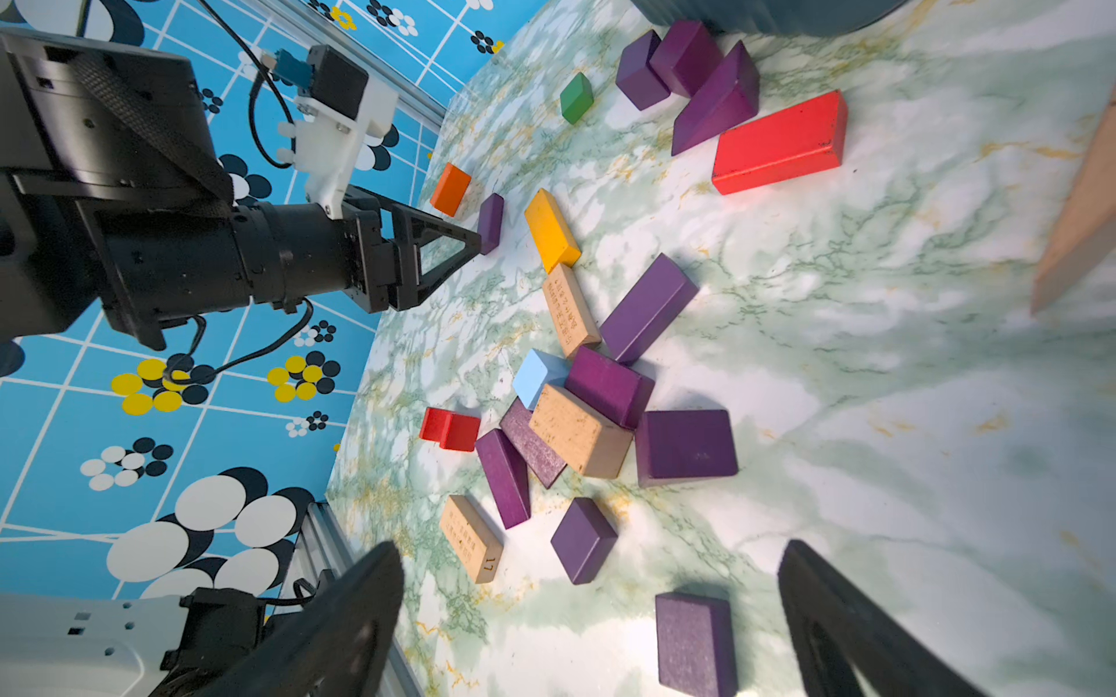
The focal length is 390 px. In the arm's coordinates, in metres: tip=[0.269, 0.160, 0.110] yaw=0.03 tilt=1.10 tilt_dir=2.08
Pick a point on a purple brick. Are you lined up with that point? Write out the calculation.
Purple brick: at (664, 291)
Where the gripper would land if it went straight down: (751, 556)
Gap right in the picture ≈ -0.019 m
Gap up in the picture ≈ 0.123 m
Picture right, in the arm's axes = (cos(yaw), sin(yaw)) = (cos(0.03), sin(0.03)) = (1.000, 0.030)
Picture up, in the arm's axes = (-sin(yaw), cos(yaw)) = (-0.030, 1.000)
Move = gap right × picture right + gap up × picture up = -0.019 × (1.000, 0.030) + 0.123 × (-0.030, 1.000) = (-0.023, 0.122) m
Goal = tip + move = (0.269, 0.160) + (-0.023, 0.122) = (0.246, 0.282) m
Distance to move = √((-0.023)² + 0.122²) = 0.124 m
Lined up (within 0.02 m)? 0.124 ≥ 0.02, so no
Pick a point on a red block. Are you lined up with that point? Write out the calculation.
Red block: at (792, 143)
Where the gripper would land if it went straight down: (751, 556)
Gap right in the picture ≈ 0.058 m
Gap up in the picture ≈ 0.165 m
Picture right, in the arm's axes = (cos(yaw), sin(yaw)) = (cos(0.03), sin(0.03)) = (1.000, 0.030)
Picture up, in the arm's axes = (-sin(yaw), cos(yaw)) = (-0.030, 1.000)
Move = gap right × picture right + gap up × picture up = 0.058 × (1.000, 0.030) + 0.165 × (-0.030, 1.000) = (0.053, 0.167) m
Goal = tip + move = (0.269, 0.160) + (0.053, 0.167) = (0.322, 0.327) m
Distance to move = √(0.053² + 0.167²) = 0.175 m
Lined up (within 0.02 m)? 0.175 ≥ 0.02, so no
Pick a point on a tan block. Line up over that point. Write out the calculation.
Tan block: at (571, 427)
Where the gripper would land if it went straight down: (751, 556)
Gap right in the picture ≈ -0.078 m
Gap up in the picture ≈ 0.059 m
Picture right, in the arm's axes = (cos(yaw), sin(yaw)) = (cos(0.03), sin(0.03)) = (1.000, 0.030)
Picture up, in the arm's axes = (-sin(yaw), cos(yaw)) = (-0.030, 1.000)
Move = gap right × picture right + gap up × picture up = -0.078 × (1.000, 0.030) + 0.059 × (-0.030, 1.000) = (-0.080, 0.057) m
Goal = tip + move = (0.269, 0.160) + (-0.080, 0.057) = (0.189, 0.217) m
Distance to move = √((-0.080)² + 0.057²) = 0.098 m
Lined up before the move (within 0.02 m)? 0.098 ≥ 0.02, so no
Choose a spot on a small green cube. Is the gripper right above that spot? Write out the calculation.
Small green cube: at (579, 90)
Where the gripper would land if it went straight down: (751, 556)
Gap right in the picture ≈ -0.081 m
Gap up in the picture ≈ 0.345 m
Picture right, in the arm's axes = (cos(yaw), sin(yaw)) = (cos(0.03), sin(0.03)) = (1.000, 0.030)
Picture up, in the arm's axes = (-sin(yaw), cos(yaw)) = (-0.030, 1.000)
Move = gap right × picture right + gap up × picture up = -0.081 × (1.000, 0.030) + 0.345 × (-0.030, 1.000) = (-0.091, 0.343) m
Goal = tip + move = (0.269, 0.160) + (-0.091, 0.343) = (0.178, 0.503) m
Distance to move = √((-0.091)² + 0.343²) = 0.355 m
Lined up (within 0.02 m)? 0.355 ≥ 0.02, so no
